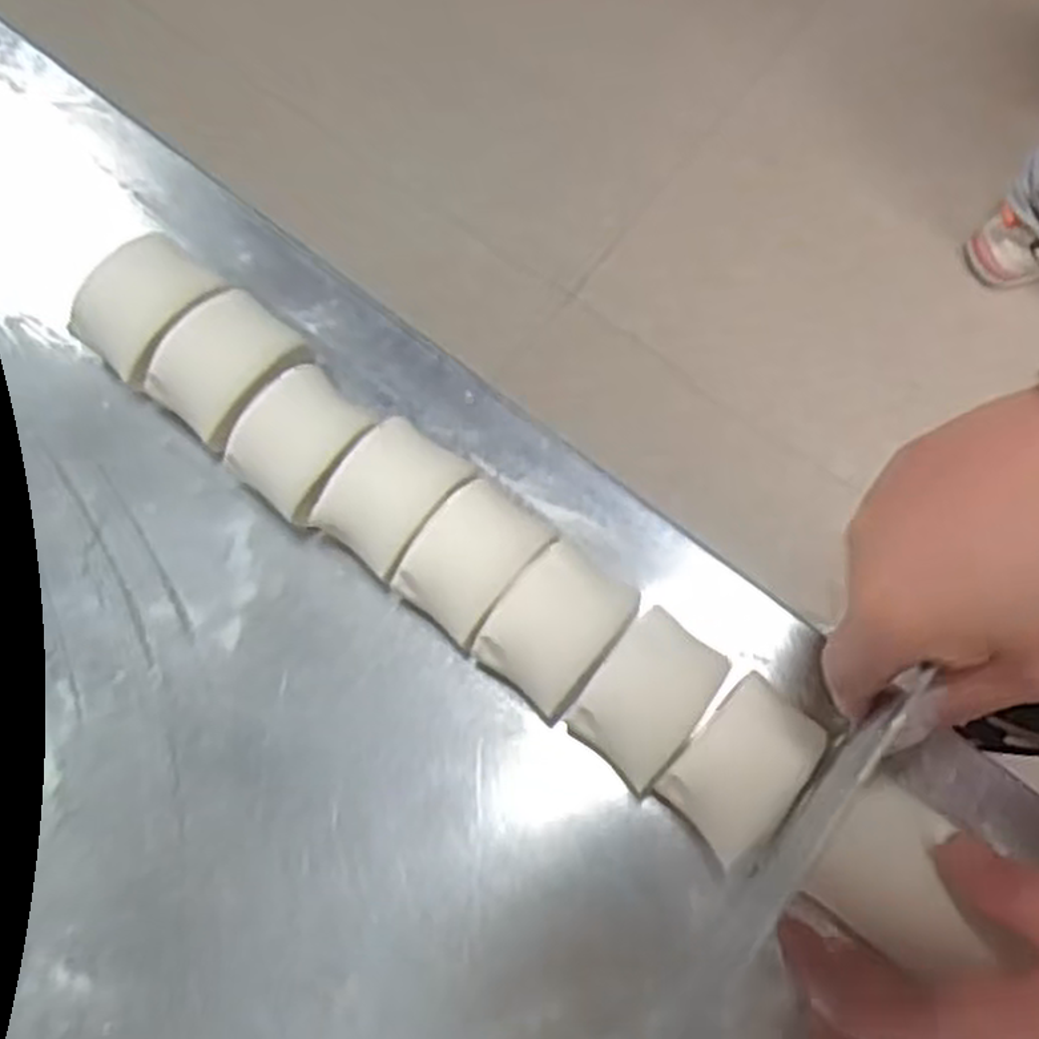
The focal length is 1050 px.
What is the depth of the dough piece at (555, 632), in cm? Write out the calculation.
Endpoints: (597, 569), (509, 686)
Actual span ≈ 5.6 cm
Span in the image = √((597 - 509)² + (686 - 569)²) = 146 px
Depth = focal length × actual span / span in the image = 1050 × 5.6 / 146 = 40.3 cm
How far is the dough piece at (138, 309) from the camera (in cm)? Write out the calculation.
Endpoints: (184, 250), (91, 351)
Actual span ≈ 5.7 cm
Span in the image = √((184 - 91)² + (351 - 250)²) = 137 px
Depth = focal length × actual span / span in the image = 1050 × 5.7 / 137 = 43.7 cm
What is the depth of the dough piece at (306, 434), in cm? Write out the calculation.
Endpoints: (328, 377), (249, 488)
Actual span ≈ 5.4 cm
Span in the image = √((328 - 249)² + (488 - 377)²) = 136 px
Depth = focal length × actual span / span in the image = 1050 × 5.4 / 136 = 41.7 cm
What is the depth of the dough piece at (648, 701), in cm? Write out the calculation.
Endpoints: (693, 635), (603, 759)
Actual span ≈ 5.6 cm
Span in the image = √((693 - 603)² + (759 - 635)²) = 153 px
Depth = focal length × actual span / span in the image = 1050 × 5.6 / 153 = 38.4 cm
